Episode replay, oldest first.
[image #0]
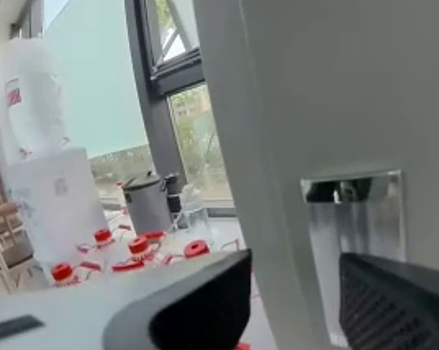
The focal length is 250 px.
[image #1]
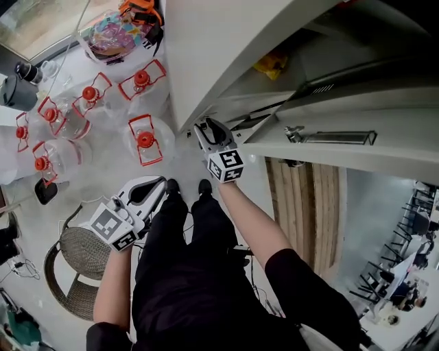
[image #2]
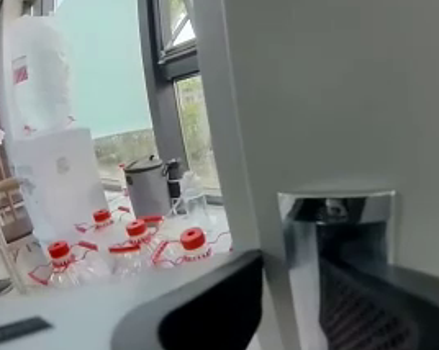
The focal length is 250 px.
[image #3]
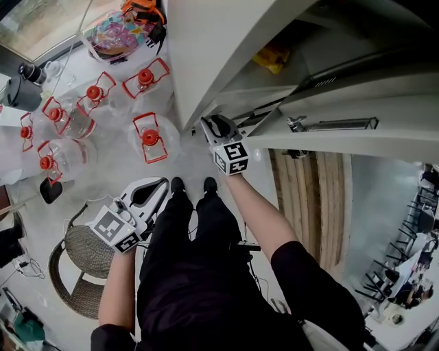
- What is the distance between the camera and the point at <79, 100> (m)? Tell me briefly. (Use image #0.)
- It's roughly 1.863 meters from the lens.
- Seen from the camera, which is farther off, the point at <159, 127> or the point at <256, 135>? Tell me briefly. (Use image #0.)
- It's the point at <159, 127>.
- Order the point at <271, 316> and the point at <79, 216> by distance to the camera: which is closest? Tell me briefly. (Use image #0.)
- The point at <271, 316> is nearer.
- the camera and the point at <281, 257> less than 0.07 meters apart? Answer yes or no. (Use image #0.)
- no
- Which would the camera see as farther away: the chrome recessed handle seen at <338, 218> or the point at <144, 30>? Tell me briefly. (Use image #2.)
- It would be the point at <144, 30>.
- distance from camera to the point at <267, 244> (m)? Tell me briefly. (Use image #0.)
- Close to 0.126 meters.
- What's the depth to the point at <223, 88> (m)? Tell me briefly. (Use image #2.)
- Around 0.116 meters.
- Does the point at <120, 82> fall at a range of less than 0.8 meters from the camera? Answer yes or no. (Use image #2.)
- no
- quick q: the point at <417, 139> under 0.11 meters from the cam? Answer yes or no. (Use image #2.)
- yes
